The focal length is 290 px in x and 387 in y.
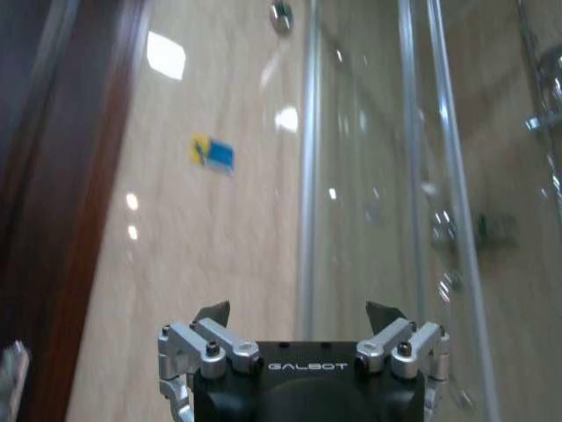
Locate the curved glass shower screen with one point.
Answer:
[421,177]

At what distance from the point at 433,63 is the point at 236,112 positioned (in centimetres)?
51.2

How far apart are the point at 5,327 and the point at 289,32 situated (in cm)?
97.7

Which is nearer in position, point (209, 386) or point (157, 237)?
point (209, 386)

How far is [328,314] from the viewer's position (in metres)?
0.776

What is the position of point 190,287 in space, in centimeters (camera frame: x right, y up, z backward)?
(-22.7, -13.1, -67.8)

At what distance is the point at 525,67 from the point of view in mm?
1180

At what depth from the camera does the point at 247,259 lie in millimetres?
760

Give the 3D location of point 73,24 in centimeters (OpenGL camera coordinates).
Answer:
(-56.9, 37.5, -75.9)

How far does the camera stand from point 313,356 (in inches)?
4.97

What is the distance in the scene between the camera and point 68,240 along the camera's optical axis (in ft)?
2.150

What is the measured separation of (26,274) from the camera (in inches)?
24.09

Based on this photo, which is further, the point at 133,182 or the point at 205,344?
the point at 133,182

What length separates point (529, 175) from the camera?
1.082 metres

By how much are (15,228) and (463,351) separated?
89.0cm

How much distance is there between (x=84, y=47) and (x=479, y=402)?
3.391ft

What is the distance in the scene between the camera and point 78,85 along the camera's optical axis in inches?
28.88

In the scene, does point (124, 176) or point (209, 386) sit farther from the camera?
point (124, 176)
